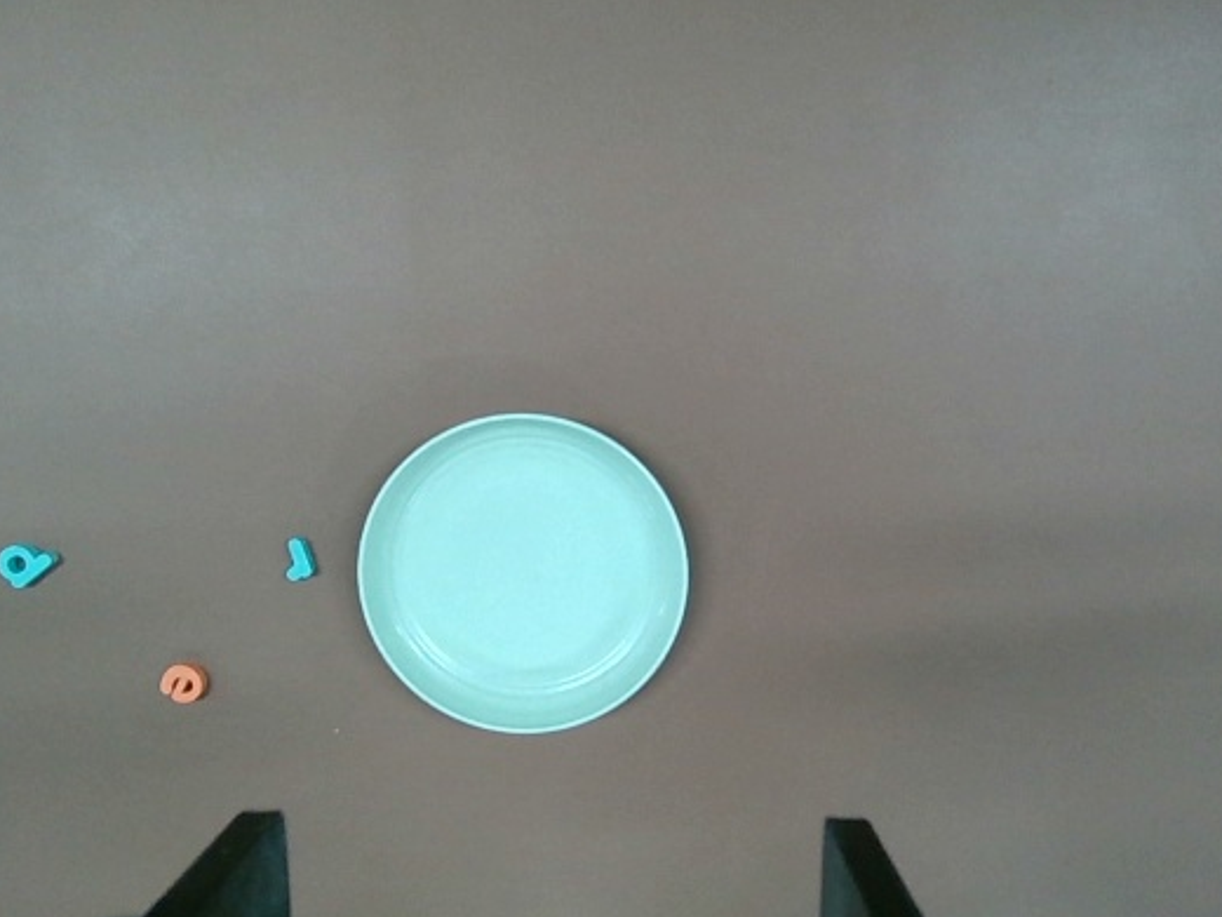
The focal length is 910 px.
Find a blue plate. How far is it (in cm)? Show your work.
Pixel: (520, 560)
Edge pixels: (358, 573), (687, 573)
Apparent size = 687 − 358 = 329 px
Actual size ≈ 19.9 cm
Depth = focal length × actual size ÷ apparent size = 910 × 19.9 ÷ 329 = 55.0 cm
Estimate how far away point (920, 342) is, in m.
0.550
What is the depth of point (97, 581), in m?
0.576
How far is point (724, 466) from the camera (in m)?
0.563
